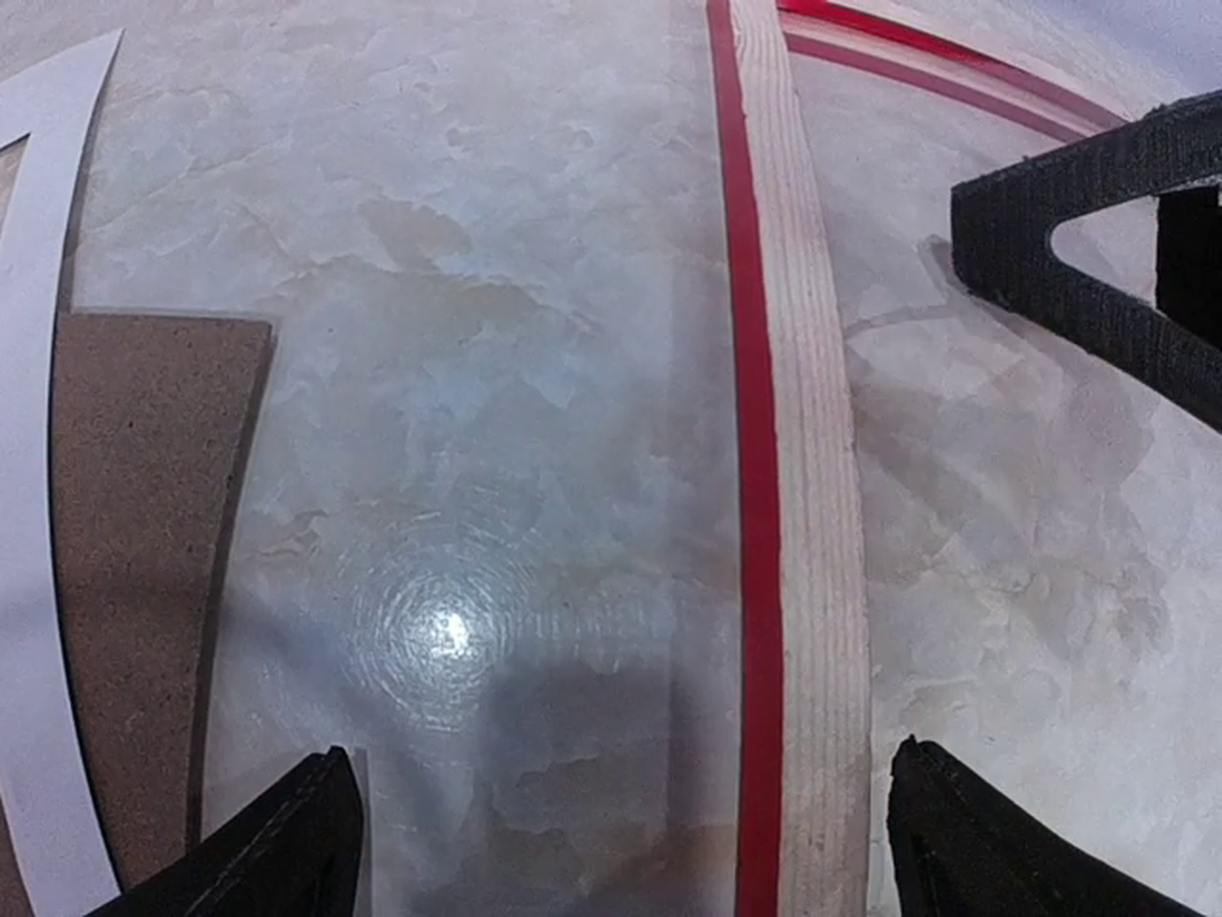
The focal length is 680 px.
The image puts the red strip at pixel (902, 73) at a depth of seven inches.
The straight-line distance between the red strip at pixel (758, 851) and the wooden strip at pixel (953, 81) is nine inches.
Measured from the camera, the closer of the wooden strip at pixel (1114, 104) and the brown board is the brown board.
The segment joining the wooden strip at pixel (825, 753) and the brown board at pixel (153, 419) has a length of five inches.
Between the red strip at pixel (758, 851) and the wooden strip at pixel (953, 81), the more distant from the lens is the wooden strip.
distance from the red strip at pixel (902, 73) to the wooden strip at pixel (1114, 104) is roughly four inches
